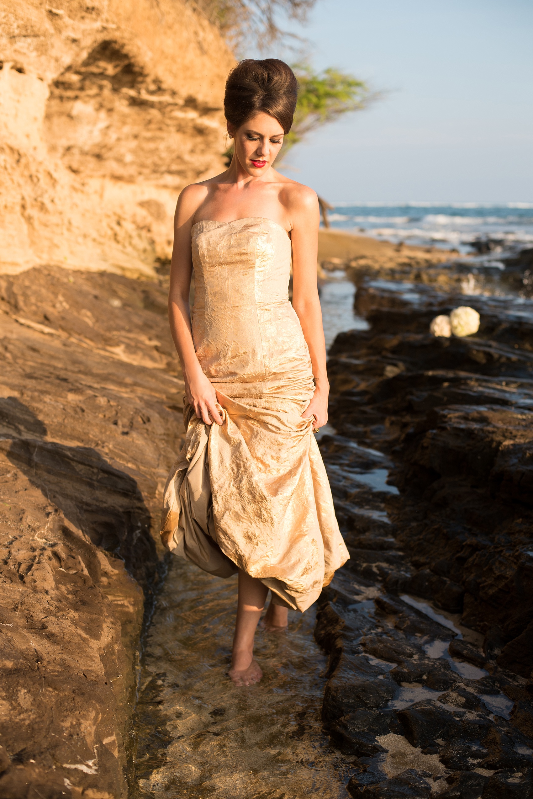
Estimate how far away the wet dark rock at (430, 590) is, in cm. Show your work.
Endpoints: (405, 582), (462, 608)
Actual span ≈ 34.2 cm
Apparent span = sqrt((462 - 405)^2 + (608 - 582)^2) = 63 px
Focal length ≈ 660 px
Distance from the camera = focal length * actual span / apparent span = 660 * 34.2 / 63 = 358.3 cm
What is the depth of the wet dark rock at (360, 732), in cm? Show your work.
Endpoints: (329, 731), (403, 731)
Actual span ≈ 28.6 cm
Apparent span = 403 - 329 = 74 px
Distance from the camera = focal length * actual span / apparent span = 660 * 28.6 / 74 = 255.1 cm
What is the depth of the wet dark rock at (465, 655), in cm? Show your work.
Endpoints: (449, 645), (487, 660)
Actual span ≈ 19.1 cm
Apparent span = sqrt((487 - 449)^2 + (660 - 645)^2) = 41 px
Distance from the camera = focal length * actual span / apparent span = 660 * 19.1 / 41 = 307.5 cm
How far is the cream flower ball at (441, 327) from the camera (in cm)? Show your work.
Endpoints: (440, 315), (440, 336)
Actual span ≈ 25.4 cm
Apparent span = 336 - 315 = 21 px
Distance from the camera = focal length * actual span / apparent span = 660 * 25.4 / 21 = 798.3 cm
